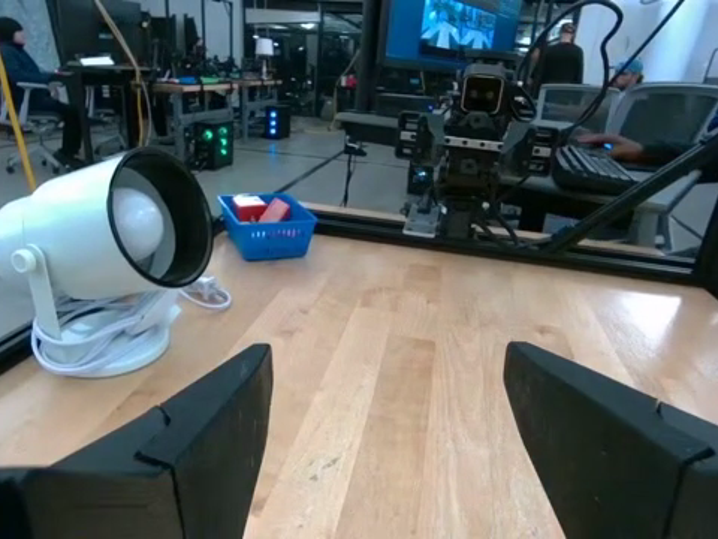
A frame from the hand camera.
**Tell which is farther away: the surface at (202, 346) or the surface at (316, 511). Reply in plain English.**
Looks like the surface at (202, 346).

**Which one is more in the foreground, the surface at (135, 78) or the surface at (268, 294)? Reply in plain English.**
Closer: the surface at (268, 294)

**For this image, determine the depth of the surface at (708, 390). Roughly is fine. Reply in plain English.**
Approximately 18 in.

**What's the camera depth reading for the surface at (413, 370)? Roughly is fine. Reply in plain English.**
Close to 18 in.

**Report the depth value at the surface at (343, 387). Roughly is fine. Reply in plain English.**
It's roughly 16 in from the lens.

